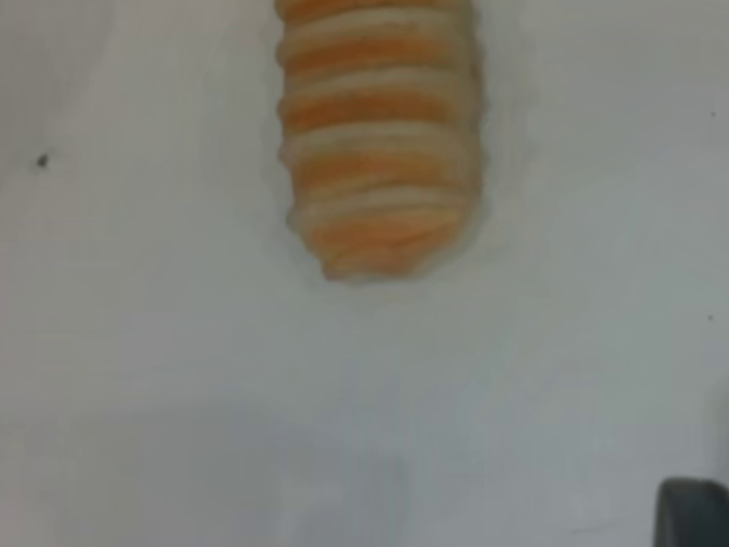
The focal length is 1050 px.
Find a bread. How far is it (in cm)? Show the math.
Position in the image: (380, 154)
Edges: (286, 74), (476, 70)
Apparent size = √((476 − 286)² + (74 − 70)²) = 190 px
Actual size ≈ 6.0 cm
Depth = focal length × actual size ÷ apparent size = 1050 × 6.0 ÷ 190 = 33.2 cm
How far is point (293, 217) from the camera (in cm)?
32.9
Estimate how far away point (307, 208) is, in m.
0.324
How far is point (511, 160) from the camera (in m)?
0.346
